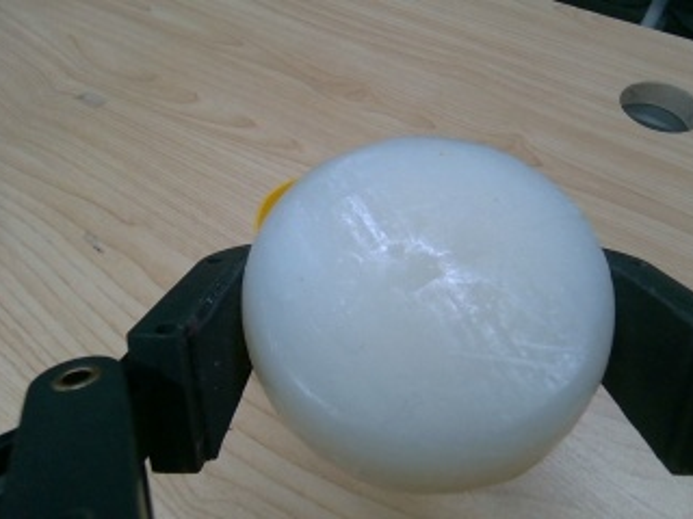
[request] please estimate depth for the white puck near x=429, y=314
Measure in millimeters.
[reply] 70 mm
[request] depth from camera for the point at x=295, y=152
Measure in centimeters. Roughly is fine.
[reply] 28 cm
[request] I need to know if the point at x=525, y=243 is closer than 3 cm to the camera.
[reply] nope
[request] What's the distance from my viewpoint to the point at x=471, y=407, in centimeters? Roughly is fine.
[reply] 7 cm
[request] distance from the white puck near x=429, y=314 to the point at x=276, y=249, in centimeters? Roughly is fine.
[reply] 3 cm
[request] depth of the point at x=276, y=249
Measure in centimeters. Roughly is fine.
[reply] 8 cm
